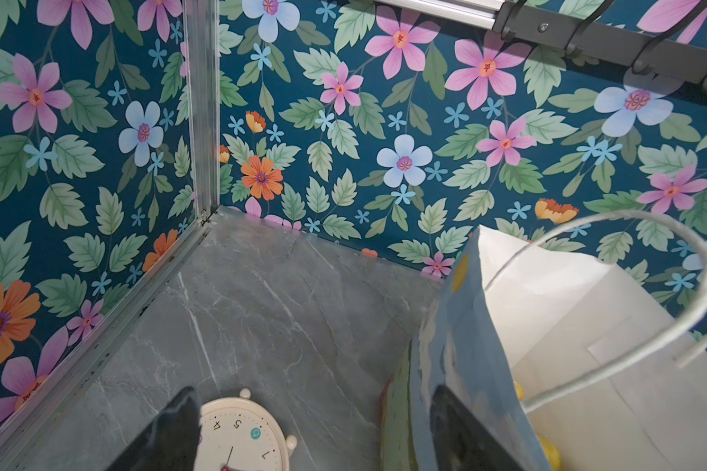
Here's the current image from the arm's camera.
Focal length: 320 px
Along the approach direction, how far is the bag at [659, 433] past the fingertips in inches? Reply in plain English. The approach depth from the fingertips to the bag is about 2.4 inches.
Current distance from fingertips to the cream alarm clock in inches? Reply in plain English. Right now, the cream alarm clock is 11.3 inches from the gripper tips.
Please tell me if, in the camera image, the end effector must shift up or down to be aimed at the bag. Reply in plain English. For pointing at the bag, the required shift in the wrist image is down.
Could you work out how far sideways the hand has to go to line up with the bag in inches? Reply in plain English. Centering the tool tip on the bag calls for a sideways translation of 8.7 inches right.
